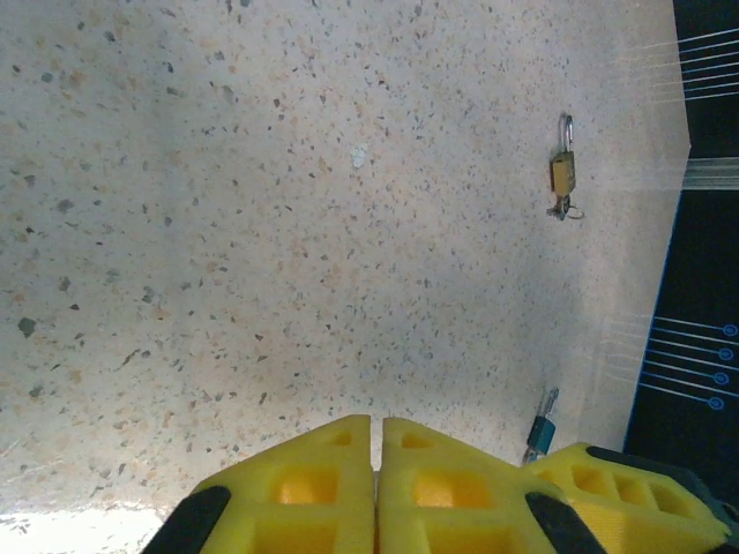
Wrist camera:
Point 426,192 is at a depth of 0.207 m.
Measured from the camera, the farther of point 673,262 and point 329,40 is point 673,262.
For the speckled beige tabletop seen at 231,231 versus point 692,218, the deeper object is point 692,218.
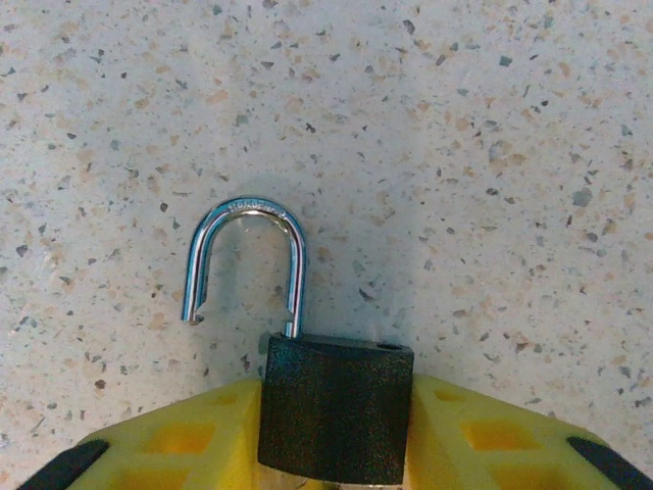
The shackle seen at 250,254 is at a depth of 0.098 m.
